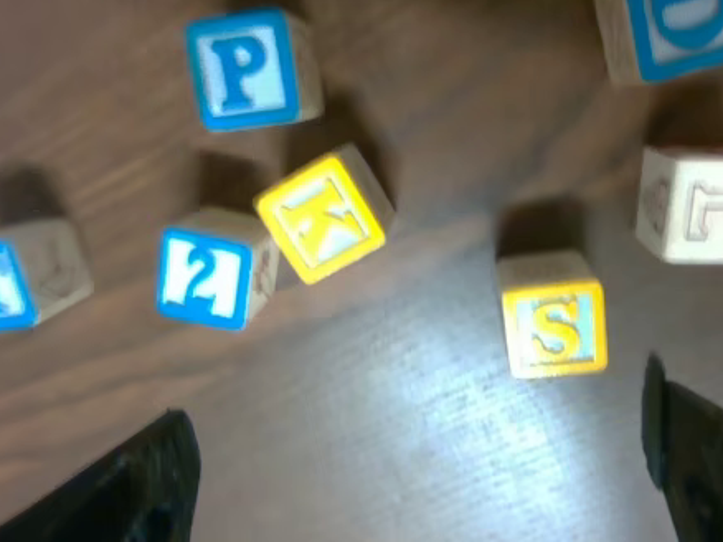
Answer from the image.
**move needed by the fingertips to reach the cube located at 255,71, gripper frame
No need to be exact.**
Left by 0.04 m, up by 0.05 m and forward by 0.08 m.

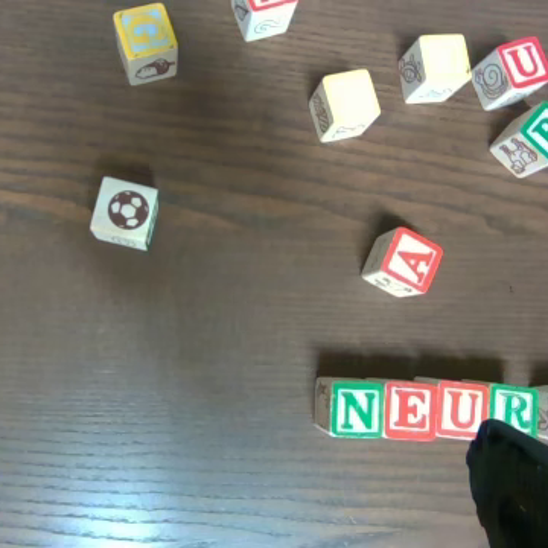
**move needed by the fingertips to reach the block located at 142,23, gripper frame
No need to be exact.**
Left by 0.05 m, up by 0.08 m and forward by 0.24 m.

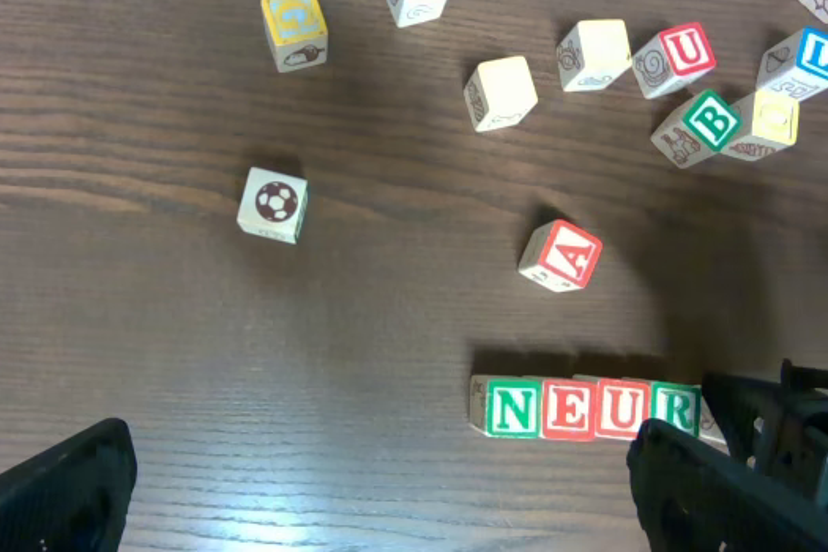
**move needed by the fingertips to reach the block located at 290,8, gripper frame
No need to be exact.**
Left by 0.05 m, up by 0.08 m and forward by 0.24 m.

